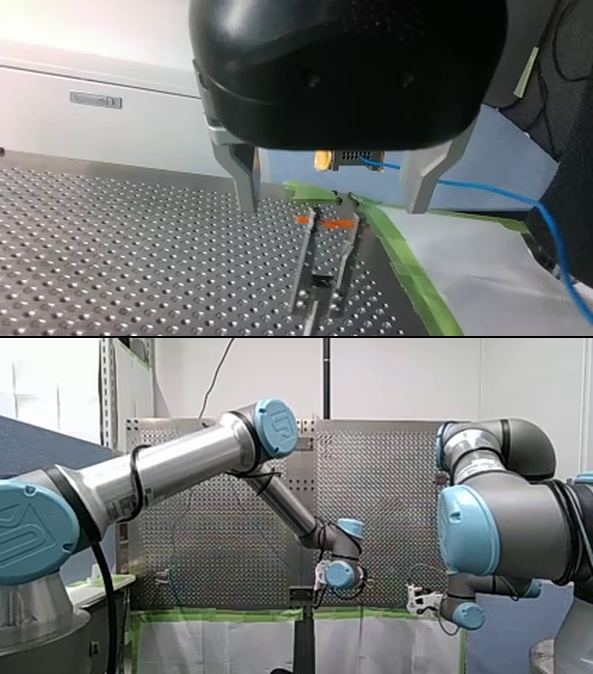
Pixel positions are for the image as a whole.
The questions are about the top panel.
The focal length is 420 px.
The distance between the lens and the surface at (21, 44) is 112.3 cm.
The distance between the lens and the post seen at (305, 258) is 22.3 cm.
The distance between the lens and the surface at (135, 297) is 38.0 cm.
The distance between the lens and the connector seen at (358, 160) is 39.0 cm.
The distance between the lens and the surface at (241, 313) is 38.8 cm.
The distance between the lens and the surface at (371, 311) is 43.0 cm.
